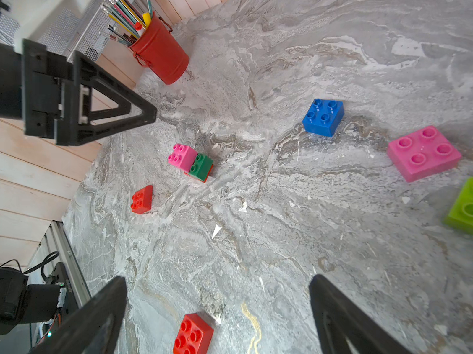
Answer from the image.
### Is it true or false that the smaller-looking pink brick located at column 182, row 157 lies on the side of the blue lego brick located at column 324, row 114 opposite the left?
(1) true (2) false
2

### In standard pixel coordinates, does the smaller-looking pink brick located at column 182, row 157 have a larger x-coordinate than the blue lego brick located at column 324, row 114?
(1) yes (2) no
2

